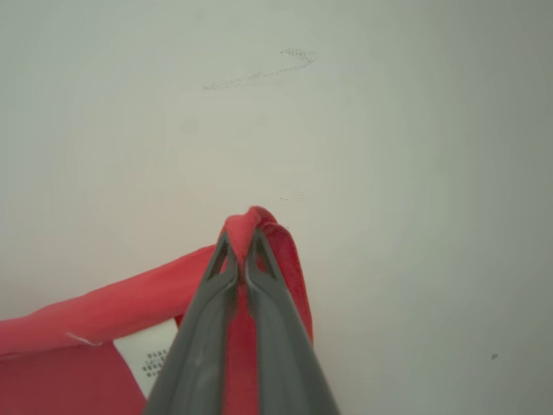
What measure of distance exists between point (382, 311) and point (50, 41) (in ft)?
1.469

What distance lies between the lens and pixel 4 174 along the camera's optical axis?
0.940 feet

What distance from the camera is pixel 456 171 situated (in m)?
0.260

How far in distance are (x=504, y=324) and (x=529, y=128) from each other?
0.174m

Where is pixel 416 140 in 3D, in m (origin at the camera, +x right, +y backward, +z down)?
(0.122, -0.260, -0.058)

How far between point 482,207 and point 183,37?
1.030ft

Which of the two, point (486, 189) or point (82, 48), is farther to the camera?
point (82, 48)

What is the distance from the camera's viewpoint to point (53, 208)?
0.914ft

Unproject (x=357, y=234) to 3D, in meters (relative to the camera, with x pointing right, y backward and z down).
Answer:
(0.074, -0.266, 0.026)

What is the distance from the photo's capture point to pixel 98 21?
293 millimetres

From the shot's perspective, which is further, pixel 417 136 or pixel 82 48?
pixel 82 48

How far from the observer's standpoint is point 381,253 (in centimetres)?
26.6

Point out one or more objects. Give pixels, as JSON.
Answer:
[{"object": "red garment", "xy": [57, 345]}, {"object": "white care label", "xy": [150, 357]}]

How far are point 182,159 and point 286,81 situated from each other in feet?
0.392

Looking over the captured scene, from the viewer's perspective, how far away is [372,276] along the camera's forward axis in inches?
10.50

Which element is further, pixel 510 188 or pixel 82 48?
pixel 82 48

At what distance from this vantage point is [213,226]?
27.2 cm

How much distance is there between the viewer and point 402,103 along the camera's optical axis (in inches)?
10.21
